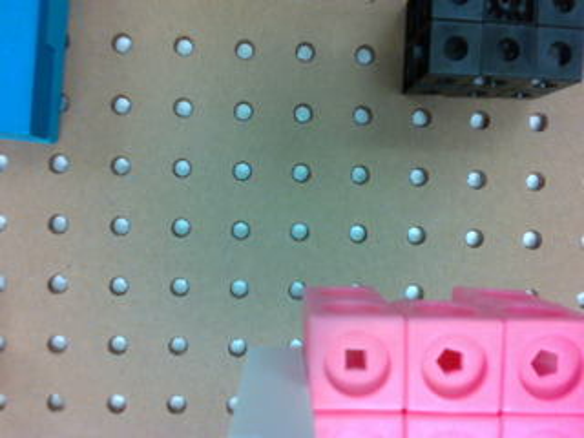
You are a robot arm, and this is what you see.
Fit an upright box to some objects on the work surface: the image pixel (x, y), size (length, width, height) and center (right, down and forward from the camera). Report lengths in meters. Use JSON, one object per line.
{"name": "black plastic cube block", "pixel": [446, 53], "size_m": [0.023, 0.021, 0.039], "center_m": [0.055, -0.060, 0.220]}

